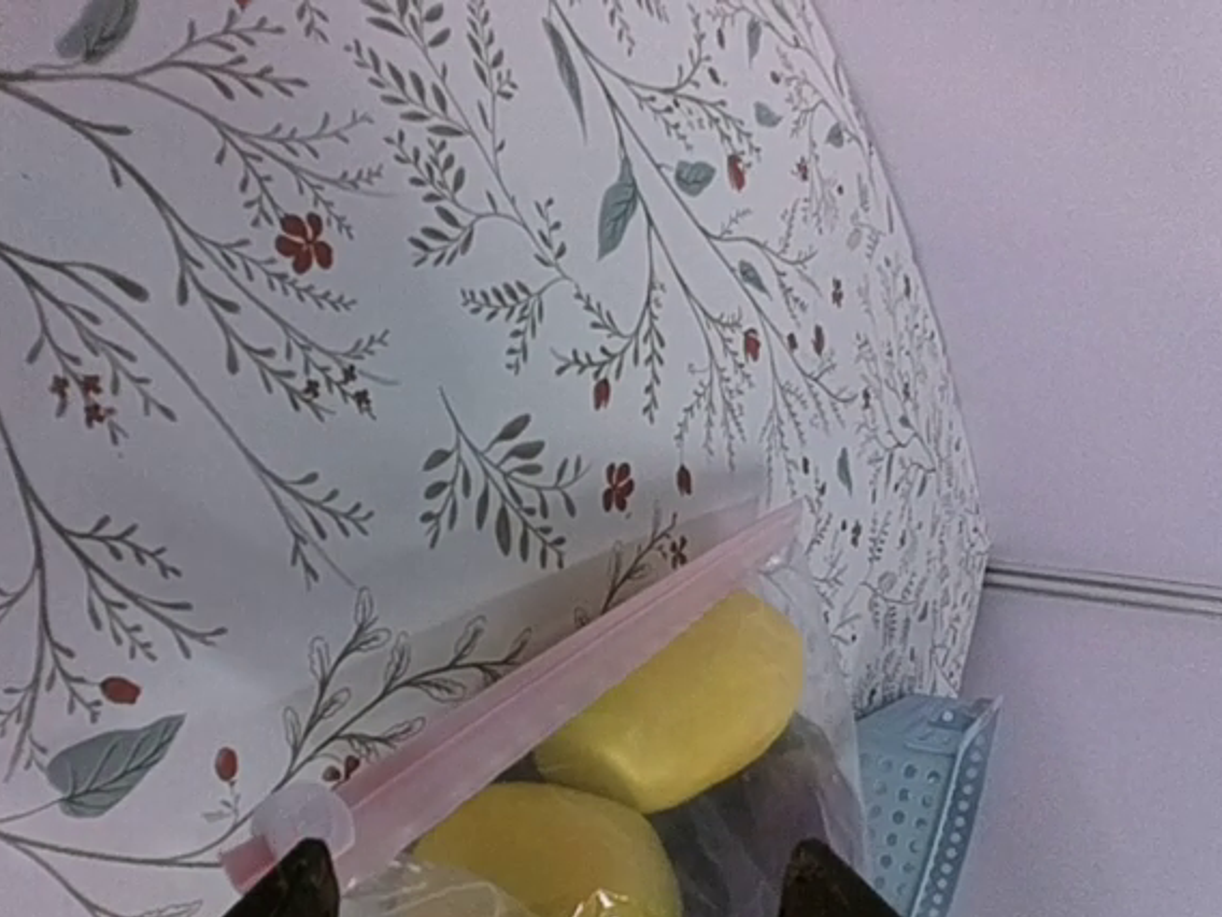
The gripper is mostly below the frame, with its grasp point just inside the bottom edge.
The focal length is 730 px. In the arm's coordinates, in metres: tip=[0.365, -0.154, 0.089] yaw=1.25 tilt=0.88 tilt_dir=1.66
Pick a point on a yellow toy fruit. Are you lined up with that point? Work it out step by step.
Yellow toy fruit: at (573, 855)
Where the gripper would land if lowered straight down: (387, 786)
Error right in the picture ≈ 0.044 m
Error up in the picture ≈ -0.033 m
Picture right, in the arm's axes = (cos(yaw), sin(yaw)) = (cos(1.25), sin(1.25)) = (0.315, 0.949)
Picture up, in the arm's axes = (-sin(yaw), cos(yaw)) = (-0.949, 0.315)
Move = error right · picture right + error up · picture up = 0.044 · (0.315, 0.949) + (-0.033) · (-0.949, 0.315) = (0.045, 0.031) m
Target = tip + move = (0.365, -0.154) + (0.045, 0.031) = (0.410, -0.123) m
Distance to move = √(0.045² + 0.031²) = 0.055 m
Lined up (within 0.02 m)? 0.055 ≥ 0.02, so no
